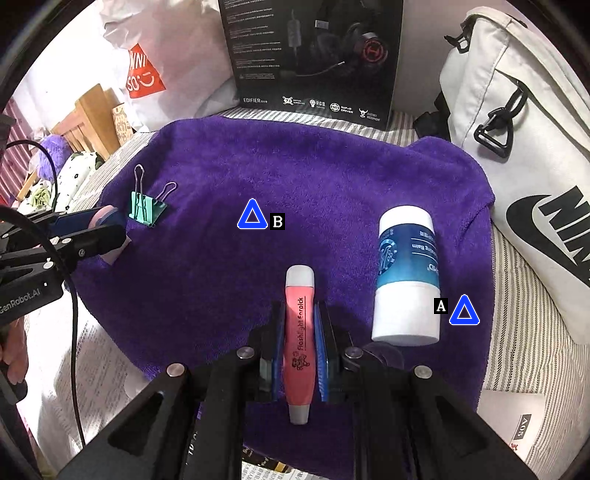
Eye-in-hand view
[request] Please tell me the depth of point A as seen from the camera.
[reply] 103 mm.
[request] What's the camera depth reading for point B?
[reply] 167 mm.
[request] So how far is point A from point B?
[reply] 159 mm.
